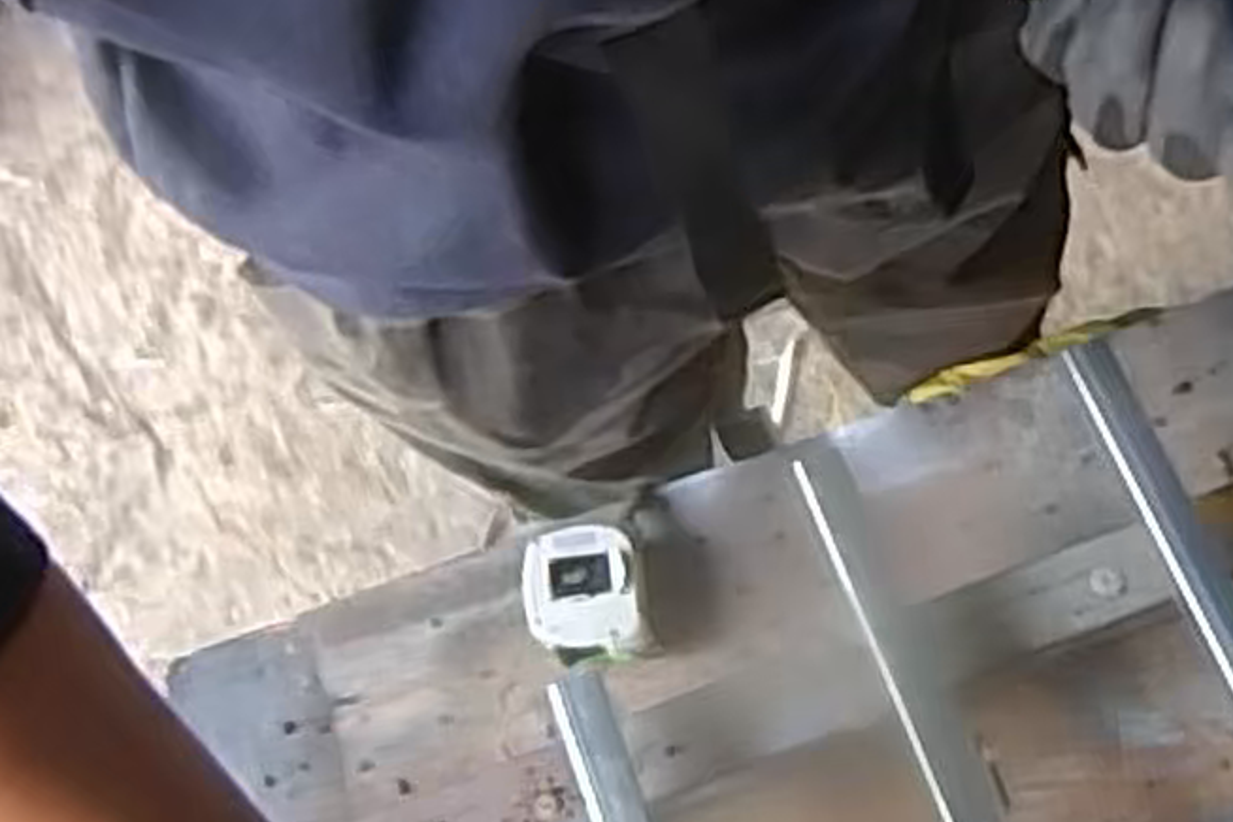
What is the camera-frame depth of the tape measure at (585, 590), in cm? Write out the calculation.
Edge pixels: (577, 523), (577, 658)
Actual size parallel to the image plane ≈ 6.2 cm
Size in the image = 658 − 523 = 135 px
Focal length ≈ 1500 px
Distance = focal length × actual size / size in the image = 1500 × 6.2 / 135 = 68.9 cm
